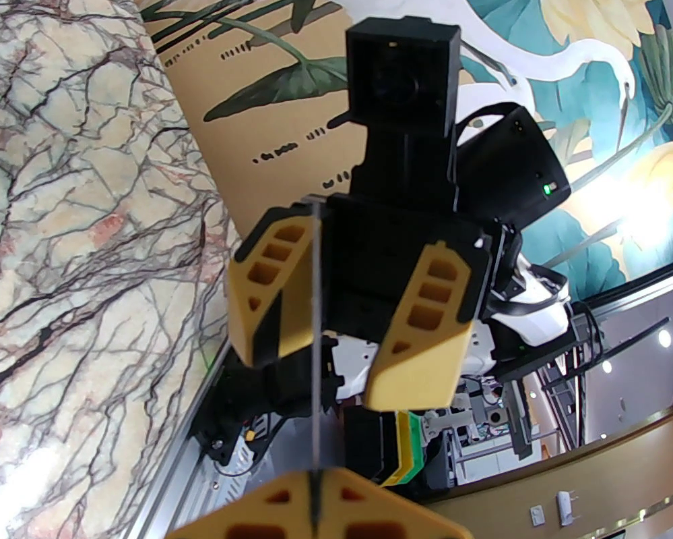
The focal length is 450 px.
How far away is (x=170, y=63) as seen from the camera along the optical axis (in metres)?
0.679

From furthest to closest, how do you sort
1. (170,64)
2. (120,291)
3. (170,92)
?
1. (170,64)
2. (170,92)
3. (120,291)

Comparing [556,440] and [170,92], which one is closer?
[170,92]

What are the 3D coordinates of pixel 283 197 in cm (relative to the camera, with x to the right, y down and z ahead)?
(-9.1, -12.4, 76.7)

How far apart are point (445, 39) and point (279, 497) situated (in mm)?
154

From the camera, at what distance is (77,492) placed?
275 mm

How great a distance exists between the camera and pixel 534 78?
648mm

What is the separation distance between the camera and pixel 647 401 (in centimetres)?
277.6

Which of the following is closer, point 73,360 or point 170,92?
point 73,360

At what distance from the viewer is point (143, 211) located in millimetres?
494

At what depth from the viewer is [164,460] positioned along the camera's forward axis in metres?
0.391

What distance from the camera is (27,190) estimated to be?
31.8 centimetres

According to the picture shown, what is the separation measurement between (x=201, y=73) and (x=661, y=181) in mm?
885

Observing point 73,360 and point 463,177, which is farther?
point 73,360

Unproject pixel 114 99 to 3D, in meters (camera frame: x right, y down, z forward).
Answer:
(-0.276, -0.213, 0.483)

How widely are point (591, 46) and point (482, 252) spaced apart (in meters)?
0.703

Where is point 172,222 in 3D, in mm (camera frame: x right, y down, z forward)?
(-209, -60, 549)

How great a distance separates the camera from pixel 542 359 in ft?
1.492

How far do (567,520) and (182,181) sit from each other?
3.234 meters

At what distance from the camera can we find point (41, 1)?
0.358m

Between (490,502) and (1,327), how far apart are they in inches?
134.88

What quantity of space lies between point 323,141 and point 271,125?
0.301ft

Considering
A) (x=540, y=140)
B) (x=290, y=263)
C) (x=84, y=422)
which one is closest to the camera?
(x=290, y=263)
